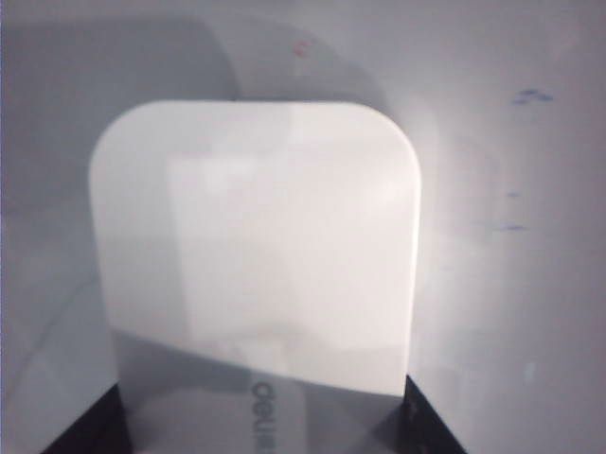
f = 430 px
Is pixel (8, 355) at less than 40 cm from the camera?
yes
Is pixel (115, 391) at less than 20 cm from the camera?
yes
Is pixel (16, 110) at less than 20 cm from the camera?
yes
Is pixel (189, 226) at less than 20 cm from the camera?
yes
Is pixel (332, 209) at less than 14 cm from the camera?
yes
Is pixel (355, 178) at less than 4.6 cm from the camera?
no
